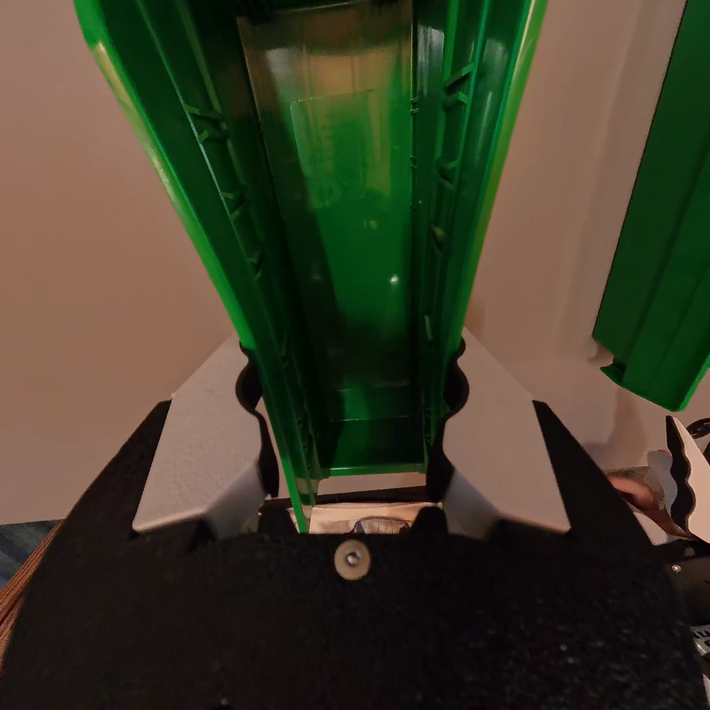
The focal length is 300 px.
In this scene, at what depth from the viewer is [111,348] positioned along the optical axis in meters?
0.290

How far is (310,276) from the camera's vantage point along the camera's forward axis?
184 mm

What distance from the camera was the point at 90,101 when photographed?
194mm

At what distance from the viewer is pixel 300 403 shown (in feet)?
0.552

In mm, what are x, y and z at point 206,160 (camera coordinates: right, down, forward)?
(-47, -62, 94)

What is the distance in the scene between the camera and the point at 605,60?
18.8cm

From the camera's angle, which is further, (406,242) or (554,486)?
(406,242)

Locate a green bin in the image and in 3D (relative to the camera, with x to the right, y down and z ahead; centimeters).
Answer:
(345,230), at (-0.5, -7.1, 16.9)

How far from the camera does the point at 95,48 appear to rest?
6.5 centimetres

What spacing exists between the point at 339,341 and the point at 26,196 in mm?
258

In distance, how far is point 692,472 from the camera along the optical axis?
0.761 ft

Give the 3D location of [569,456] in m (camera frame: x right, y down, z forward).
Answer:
(0.052, 0.025, 0.072)

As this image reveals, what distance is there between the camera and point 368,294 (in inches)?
7.52

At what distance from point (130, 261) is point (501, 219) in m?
0.304

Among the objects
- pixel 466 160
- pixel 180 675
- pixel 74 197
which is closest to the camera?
pixel 180 675

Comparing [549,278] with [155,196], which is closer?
[155,196]

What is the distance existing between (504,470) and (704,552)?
1.072ft

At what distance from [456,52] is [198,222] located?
3.81 inches
